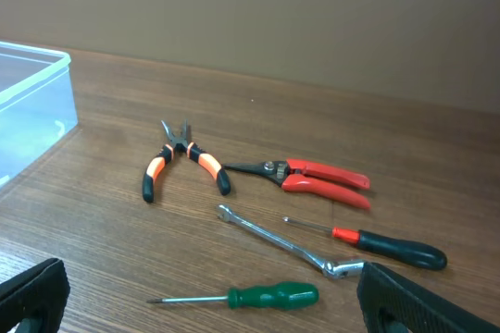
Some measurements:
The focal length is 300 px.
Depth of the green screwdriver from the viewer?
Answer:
23.6cm
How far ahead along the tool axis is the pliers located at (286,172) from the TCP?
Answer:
25.7cm
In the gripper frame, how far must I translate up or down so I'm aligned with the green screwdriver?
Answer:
Down: 12.1cm
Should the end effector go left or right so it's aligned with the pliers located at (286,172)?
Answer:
Right
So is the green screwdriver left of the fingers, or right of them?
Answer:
Right
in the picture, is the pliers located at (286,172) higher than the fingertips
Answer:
Yes
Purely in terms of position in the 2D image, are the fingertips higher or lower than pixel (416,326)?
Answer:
Higher
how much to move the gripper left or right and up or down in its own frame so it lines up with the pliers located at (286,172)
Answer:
Right: 8.7cm; down: 8.8cm
